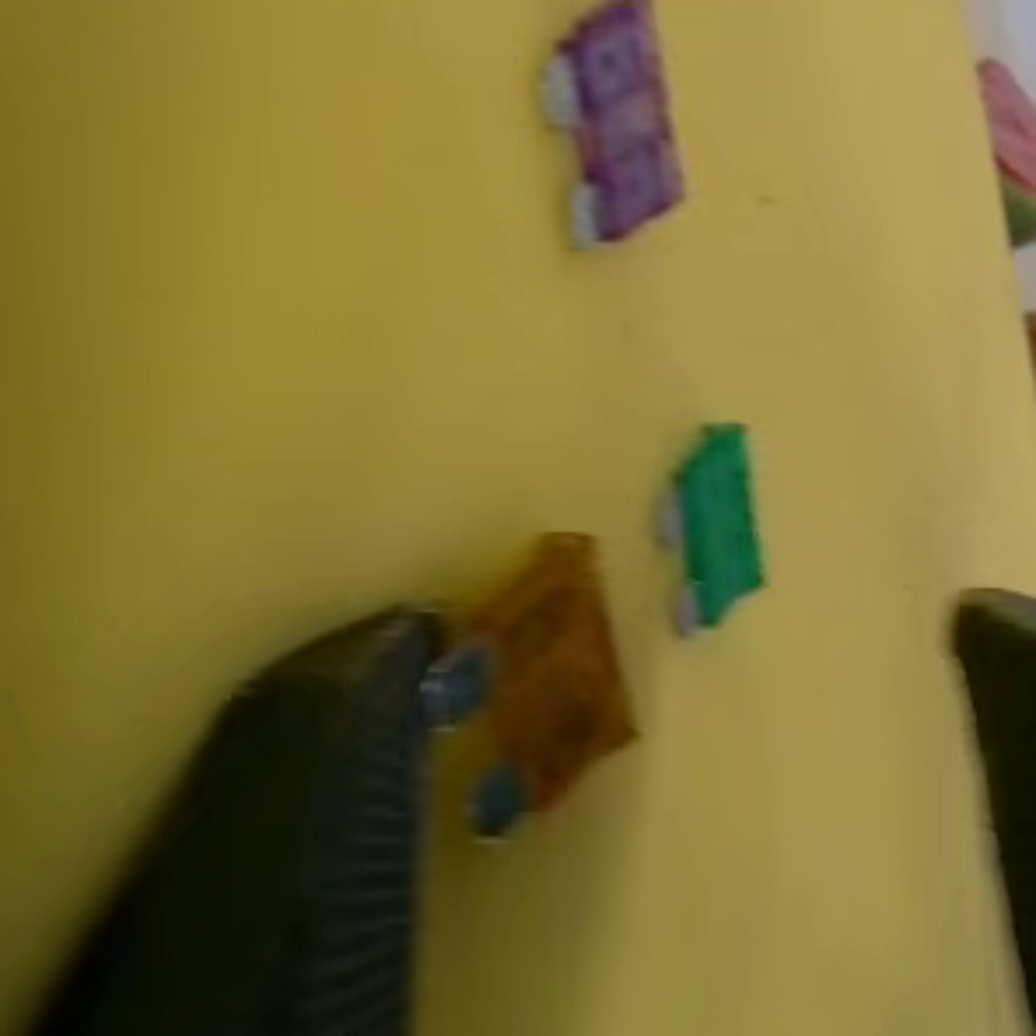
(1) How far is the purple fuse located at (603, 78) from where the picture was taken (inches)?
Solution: 4.5
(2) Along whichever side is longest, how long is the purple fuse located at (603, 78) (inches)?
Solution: 0.7
